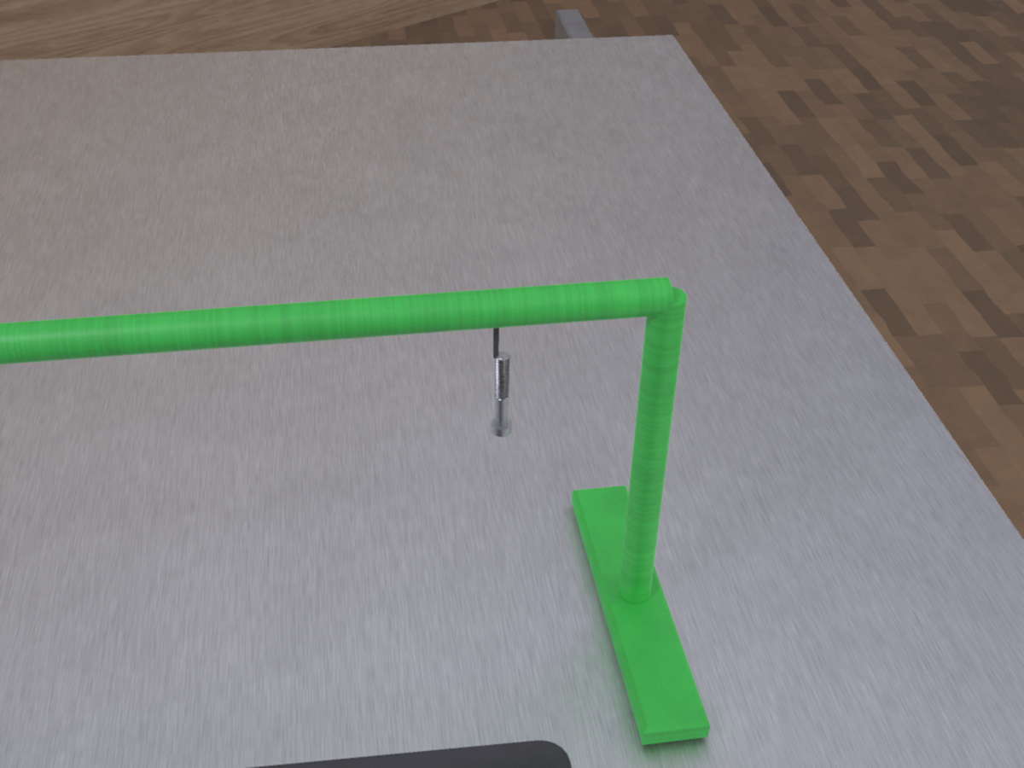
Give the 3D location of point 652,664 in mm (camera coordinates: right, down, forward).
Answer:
(65, 129, 555)

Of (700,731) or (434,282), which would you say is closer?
(700,731)

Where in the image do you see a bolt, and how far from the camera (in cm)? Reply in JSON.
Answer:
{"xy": [502, 388], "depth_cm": 49.9}

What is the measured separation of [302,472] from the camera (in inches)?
26.60

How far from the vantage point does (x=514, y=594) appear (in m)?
0.604

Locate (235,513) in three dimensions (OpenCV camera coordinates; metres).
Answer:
(-0.149, 0.069, 0.648)

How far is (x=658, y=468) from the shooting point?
0.533 m

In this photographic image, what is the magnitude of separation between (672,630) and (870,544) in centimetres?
13.5

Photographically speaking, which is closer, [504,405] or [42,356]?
[42,356]

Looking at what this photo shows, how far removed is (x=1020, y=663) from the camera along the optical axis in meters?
0.574

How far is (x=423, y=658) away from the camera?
57.0 cm

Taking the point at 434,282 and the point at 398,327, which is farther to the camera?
the point at 434,282

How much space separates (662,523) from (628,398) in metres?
0.110

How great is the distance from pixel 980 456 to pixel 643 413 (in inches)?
70.52

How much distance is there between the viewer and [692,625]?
59.0 centimetres

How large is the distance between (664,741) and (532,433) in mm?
224

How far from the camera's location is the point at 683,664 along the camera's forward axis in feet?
1.821

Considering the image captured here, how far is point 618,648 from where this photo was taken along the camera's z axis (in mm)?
566
